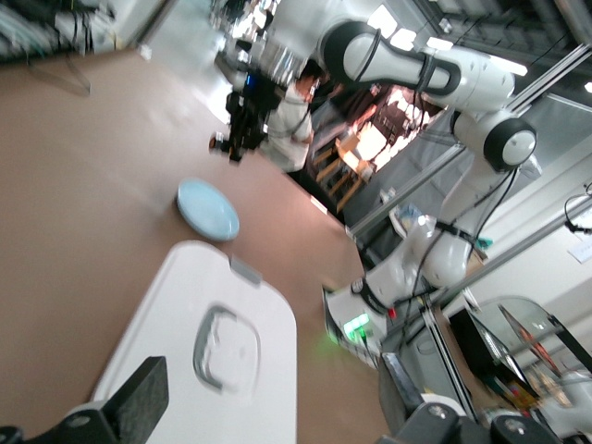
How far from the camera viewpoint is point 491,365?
170.1 centimetres

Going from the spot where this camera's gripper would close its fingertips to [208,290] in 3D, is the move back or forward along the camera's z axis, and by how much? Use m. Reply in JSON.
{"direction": "forward", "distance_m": 0.334}

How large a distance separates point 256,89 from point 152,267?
38.0cm

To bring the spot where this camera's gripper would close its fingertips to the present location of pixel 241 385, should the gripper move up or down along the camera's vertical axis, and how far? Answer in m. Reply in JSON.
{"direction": "down", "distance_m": 0.135}

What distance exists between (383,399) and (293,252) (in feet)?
3.340

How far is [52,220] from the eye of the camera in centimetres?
58.2

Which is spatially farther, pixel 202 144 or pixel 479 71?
pixel 202 144

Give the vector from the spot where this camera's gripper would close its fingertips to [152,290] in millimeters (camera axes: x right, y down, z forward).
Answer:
(-168, 17, 270)

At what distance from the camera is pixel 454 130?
2.705 ft

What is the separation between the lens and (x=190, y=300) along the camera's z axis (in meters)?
0.464

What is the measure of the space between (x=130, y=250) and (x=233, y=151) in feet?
0.873

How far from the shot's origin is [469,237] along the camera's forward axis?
874 millimetres

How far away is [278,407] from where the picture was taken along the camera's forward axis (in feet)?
1.537

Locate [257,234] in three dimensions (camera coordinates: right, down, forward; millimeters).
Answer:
(-122, 25, 1060)

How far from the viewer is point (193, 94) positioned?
1.432 metres

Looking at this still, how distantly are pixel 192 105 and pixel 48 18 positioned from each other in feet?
1.663

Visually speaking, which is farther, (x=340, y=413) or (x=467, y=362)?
(x=467, y=362)

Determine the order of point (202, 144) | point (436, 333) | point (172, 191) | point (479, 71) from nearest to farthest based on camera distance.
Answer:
point (479, 71)
point (172, 191)
point (202, 144)
point (436, 333)

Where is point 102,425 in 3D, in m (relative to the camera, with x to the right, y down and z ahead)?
(-0.056, 0.057, 0.101)

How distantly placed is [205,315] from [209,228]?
42.2 centimetres

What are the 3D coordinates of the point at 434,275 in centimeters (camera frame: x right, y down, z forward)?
(33.6, 12.2, 88.7)

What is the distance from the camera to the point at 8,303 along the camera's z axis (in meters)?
0.456

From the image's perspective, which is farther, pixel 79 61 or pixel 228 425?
pixel 79 61

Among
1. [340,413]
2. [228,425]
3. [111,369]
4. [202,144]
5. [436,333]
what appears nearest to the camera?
[111,369]

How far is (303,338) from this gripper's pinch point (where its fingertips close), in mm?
748

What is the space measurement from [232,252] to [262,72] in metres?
0.456

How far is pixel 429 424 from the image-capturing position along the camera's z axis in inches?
3.89
